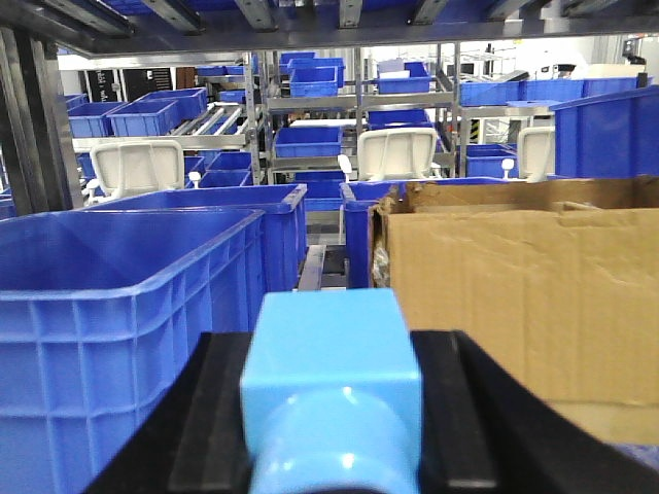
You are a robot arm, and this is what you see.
**Now determine: the surface at x=134, y=393 or the brown cardboard box at x=515, y=297, which is farther from the camera?**
the brown cardboard box at x=515, y=297

**Depth estimate for the surface at x=85, y=234, please.**
roughly 71.6 cm

**Along the viewing direction, how far away is the surface at x=453, y=383?**
roughly 9.4 cm

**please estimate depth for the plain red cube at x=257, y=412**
plain red cube not visible

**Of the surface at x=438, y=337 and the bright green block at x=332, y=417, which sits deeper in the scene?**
not in frame

**At which pixel can you see a large blue bin, and how far away, in centimetres?**
x=124, y=297, 30.4 cm

